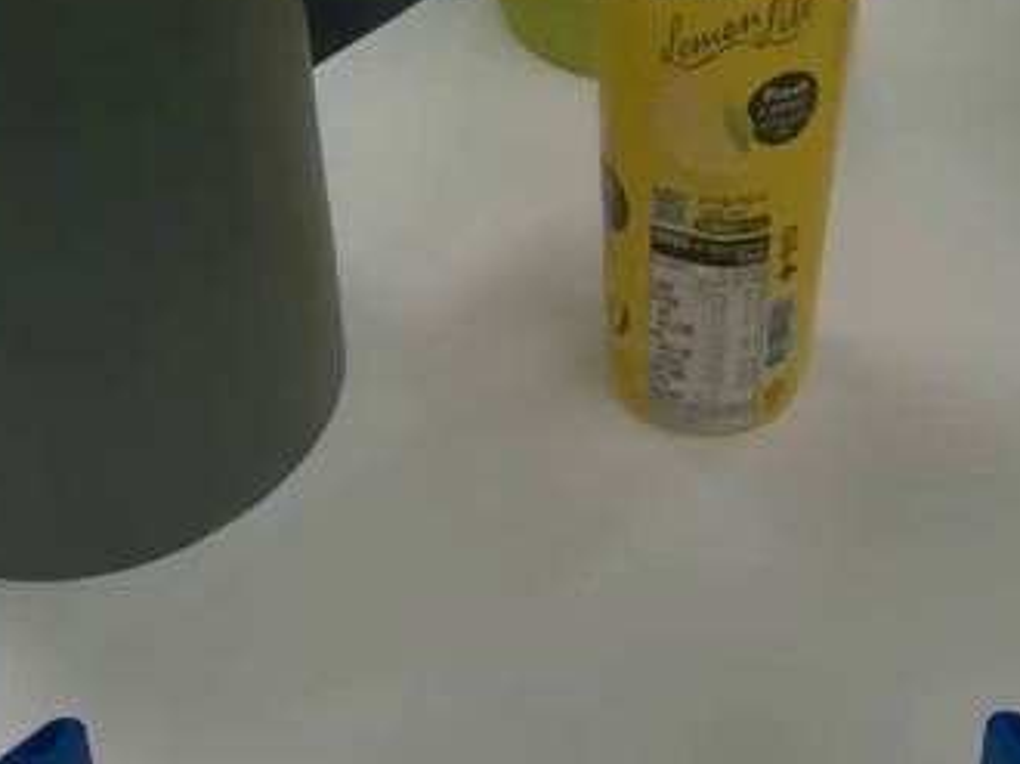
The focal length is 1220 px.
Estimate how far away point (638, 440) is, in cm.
37.0
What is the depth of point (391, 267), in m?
0.433
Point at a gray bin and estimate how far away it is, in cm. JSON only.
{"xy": [60, 94], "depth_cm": 24.0}
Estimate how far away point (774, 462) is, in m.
0.361
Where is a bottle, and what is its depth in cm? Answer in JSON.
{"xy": [712, 156], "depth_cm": 29.1}
